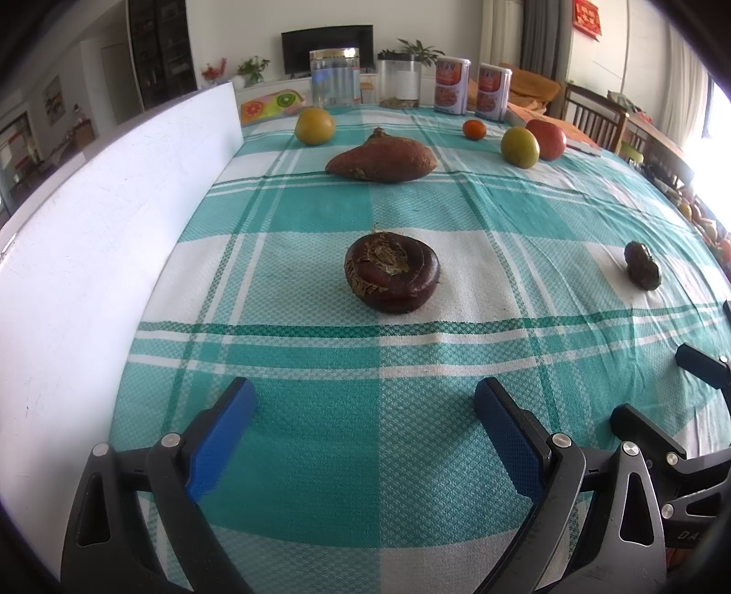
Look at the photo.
camera to pixel (322, 481) distance pls
(Unit: meters) No need to be exact. Just the number. 0.09
distance from pixel (322, 481) to pixel (418, 269) in meters? No need to be exact. Just the number. 0.10
Pixel (418, 269) — depth in meters? No need to be exact. Just the number. 0.13
please estimate depth for pixel (304, 366)
(Unit: meters) No need to be exact. Just the number. 0.12
How far is pixel (355, 261) from where the picture was taken in meters? No need to be exact. Just the number. 0.13
Tell me the distance between pixel (312, 506) and pixel (253, 113). (Unit: meters) No need to be exact. Just the number. 0.55
From the viewpoint of this shot, is pixel (253, 113) under 0.83 metres away? yes
I'd like the distance from the camera to pixel (448, 138). (Unit: meters) No need to be exact. Just the number. 0.32
